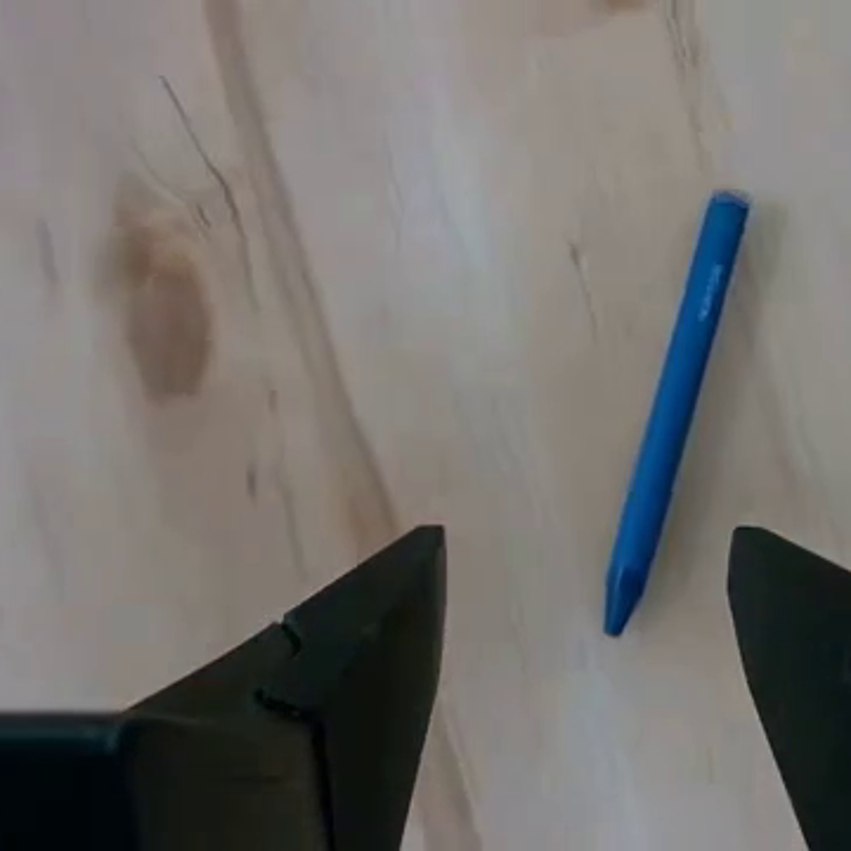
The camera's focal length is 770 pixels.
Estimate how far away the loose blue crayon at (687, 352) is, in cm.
15.3
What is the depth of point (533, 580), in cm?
15.6
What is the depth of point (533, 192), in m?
0.16
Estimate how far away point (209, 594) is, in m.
0.15
